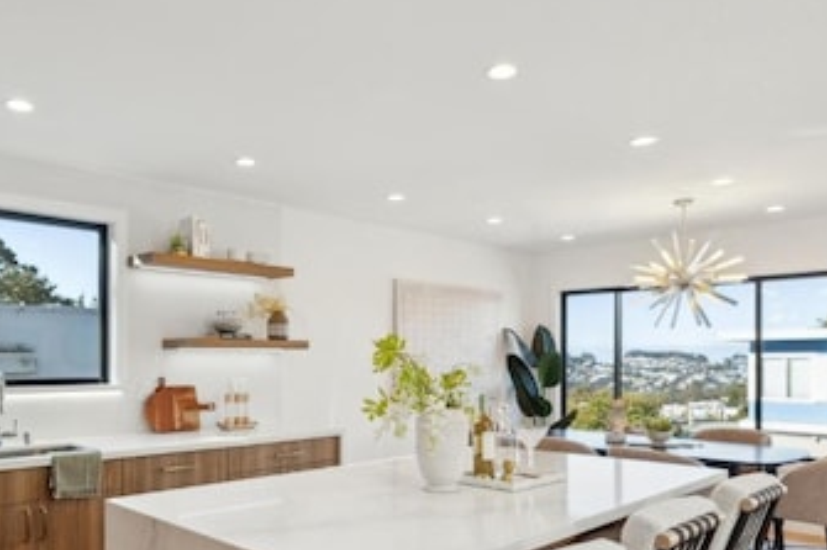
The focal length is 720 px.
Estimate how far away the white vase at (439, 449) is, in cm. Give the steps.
Opposite edges: (442, 408), (442, 491)
Physical size ≈ 27.4 cm
Apparent size = 491 − 408 = 83 px
Depth = focal length × physical size / apparent size = 720 × 27.4 / 83 = 237.7 cm
